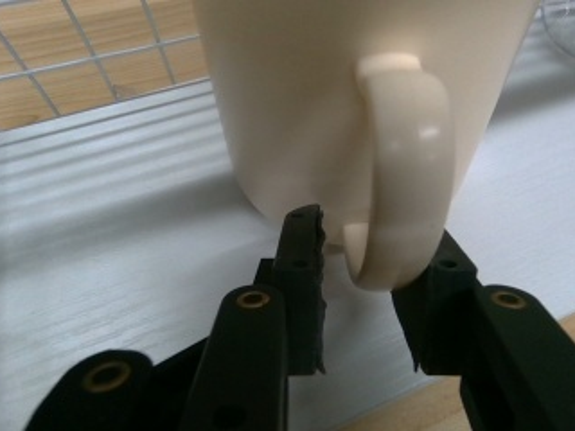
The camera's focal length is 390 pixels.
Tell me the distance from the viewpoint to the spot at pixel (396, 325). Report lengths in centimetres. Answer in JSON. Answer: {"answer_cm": 11.7}
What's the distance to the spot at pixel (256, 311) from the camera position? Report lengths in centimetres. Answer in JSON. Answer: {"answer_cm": 6.7}
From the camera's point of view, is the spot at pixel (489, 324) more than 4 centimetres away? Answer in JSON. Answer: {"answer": true}
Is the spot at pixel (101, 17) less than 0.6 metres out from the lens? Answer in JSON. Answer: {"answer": true}
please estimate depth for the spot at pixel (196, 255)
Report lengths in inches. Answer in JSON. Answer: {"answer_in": 5.3}
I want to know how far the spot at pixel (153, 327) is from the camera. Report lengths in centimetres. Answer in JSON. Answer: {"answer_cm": 12.2}
